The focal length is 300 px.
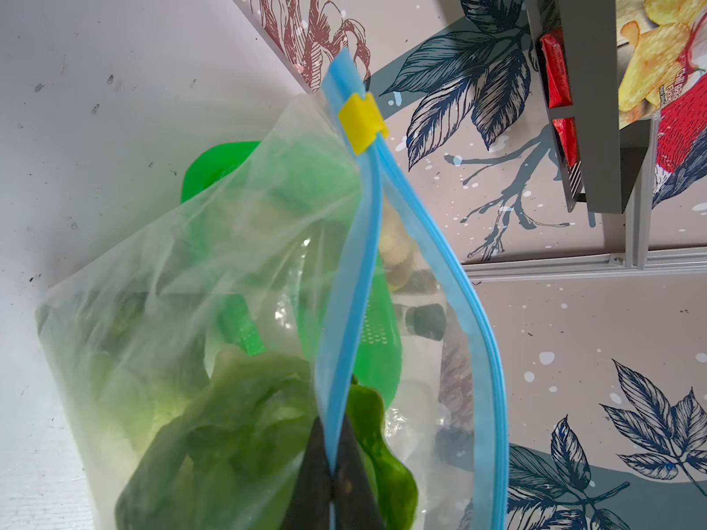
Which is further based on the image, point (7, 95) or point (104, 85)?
point (104, 85)

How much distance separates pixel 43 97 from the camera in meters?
0.235

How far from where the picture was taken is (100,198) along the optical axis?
0.867 feet

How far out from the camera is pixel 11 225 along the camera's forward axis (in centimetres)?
21.6

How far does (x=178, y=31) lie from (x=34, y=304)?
31.9 centimetres

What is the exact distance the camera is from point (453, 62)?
48.9 centimetres

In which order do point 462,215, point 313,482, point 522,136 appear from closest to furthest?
1. point 313,482
2. point 522,136
3. point 462,215

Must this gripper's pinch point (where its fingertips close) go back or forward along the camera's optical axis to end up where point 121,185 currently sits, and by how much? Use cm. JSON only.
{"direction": "forward", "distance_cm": 18.2}

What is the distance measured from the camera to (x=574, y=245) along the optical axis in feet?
2.762

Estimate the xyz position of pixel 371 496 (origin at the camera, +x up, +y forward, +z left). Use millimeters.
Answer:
(-47, 66, -4)

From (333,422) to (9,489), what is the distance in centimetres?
31.3

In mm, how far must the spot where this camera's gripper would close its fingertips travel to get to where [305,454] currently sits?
20

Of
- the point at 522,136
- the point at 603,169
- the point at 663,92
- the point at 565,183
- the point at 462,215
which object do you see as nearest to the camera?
the point at 663,92

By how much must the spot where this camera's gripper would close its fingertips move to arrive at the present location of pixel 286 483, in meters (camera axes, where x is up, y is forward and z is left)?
(-0.021, 0.005, 0.014)

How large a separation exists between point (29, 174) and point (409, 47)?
1.667 feet

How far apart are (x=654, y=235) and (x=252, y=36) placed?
0.898m

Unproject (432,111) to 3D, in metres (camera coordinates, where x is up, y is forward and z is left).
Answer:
(0.270, 0.572, -0.146)

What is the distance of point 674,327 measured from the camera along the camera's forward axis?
2.271 feet

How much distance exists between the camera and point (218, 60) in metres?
0.374

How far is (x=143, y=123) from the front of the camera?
0.977 feet

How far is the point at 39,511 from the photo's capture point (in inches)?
8.71

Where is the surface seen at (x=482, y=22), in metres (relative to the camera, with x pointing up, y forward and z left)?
(0.323, 0.435, -0.181)

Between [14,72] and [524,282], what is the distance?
1049 mm

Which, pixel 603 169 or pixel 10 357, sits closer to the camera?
pixel 10 357

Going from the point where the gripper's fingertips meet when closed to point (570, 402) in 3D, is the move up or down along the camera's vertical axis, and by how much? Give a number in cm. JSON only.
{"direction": "down", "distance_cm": 24.4}

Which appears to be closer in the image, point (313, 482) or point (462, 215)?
point (313, 482)

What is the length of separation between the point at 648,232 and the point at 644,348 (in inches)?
9.28
